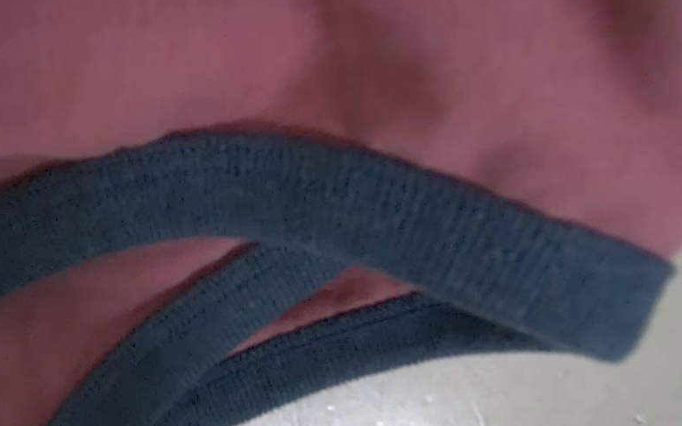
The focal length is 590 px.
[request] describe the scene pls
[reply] A close-up of pinkish-red fabric with dark blue-grey ribbed bands along its edges. The bands curve and cross over each other, and a pale, slightly shiny surface shows at the lower right.
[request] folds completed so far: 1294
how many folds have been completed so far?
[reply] 1294 folds have been completed so far.
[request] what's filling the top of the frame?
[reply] Pinkish-red fabric
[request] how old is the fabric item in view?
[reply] I can't tell its age from a photo.
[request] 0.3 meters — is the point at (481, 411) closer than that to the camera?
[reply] yep
